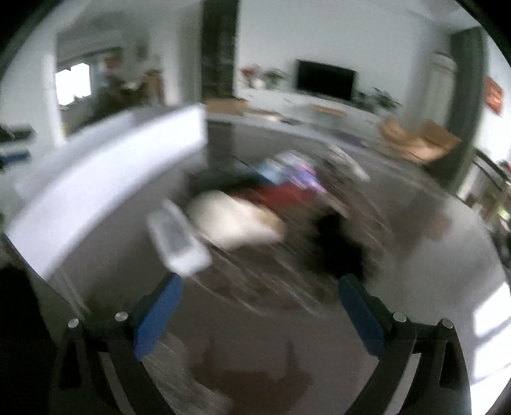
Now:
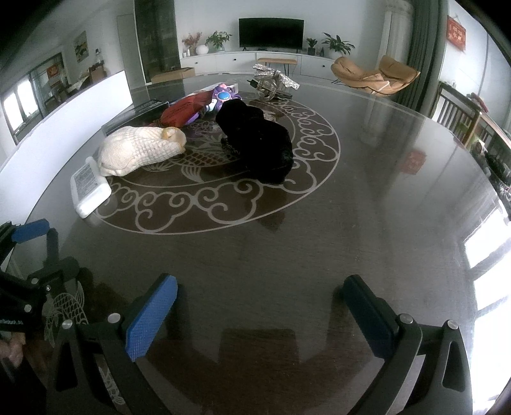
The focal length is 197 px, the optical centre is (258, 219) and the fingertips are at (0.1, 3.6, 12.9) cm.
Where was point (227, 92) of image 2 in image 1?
[311, 177]
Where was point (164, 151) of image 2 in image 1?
[265, 237]
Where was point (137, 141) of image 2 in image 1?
[242, 220]
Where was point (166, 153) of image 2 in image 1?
[267, 239]
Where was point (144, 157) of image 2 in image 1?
[246, 238]
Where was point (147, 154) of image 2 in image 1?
[249, 236]
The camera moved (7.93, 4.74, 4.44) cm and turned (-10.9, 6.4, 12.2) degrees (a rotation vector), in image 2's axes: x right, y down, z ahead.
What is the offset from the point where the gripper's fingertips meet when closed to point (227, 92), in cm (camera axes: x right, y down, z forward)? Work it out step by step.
In image 1: (311, 177)
Lens distortion: too large to triangulate
Depth ≈ 23.2 cm
Right of the camera ≈ -4.4 cm
Down from the camera ≈ -17.7 cm
Offset = (right, down, depth) - fingertips = (-4.4, -17.7, 23.2) - (0.1, 3.6, 12.9) = (-4.5, -21.3, 10.3) cm
Would closing now pinch that exact spot? no
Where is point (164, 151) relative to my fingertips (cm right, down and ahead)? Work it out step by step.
In image 1: (265, 237)
Lens distortion: too large to triangulate
Depth ≈ 17.6 cm
Right of the camera ≈ -9.6 cm
Down from the camera ≈ -7.0 cm
Offset = (right, down, depth) - fingertips = (-9.6, -7.0, 17.6) - (0.1, 3.6, 12.9) = (-9.7, -10.6, 4.7) cm
Would closing now pinch that exact spot? no
